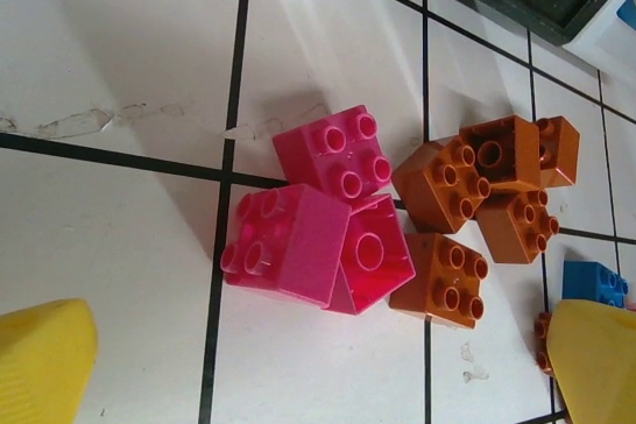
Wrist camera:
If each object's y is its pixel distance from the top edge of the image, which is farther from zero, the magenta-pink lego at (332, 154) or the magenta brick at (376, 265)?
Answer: the magenta brick
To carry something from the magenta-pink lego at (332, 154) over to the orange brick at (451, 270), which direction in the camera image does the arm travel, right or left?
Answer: right
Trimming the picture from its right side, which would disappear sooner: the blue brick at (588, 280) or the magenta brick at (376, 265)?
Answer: the blue brick
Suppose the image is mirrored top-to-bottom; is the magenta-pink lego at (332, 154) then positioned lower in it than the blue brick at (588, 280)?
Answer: yes
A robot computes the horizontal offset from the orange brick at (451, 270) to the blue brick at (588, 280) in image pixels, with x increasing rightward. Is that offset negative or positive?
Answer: positive
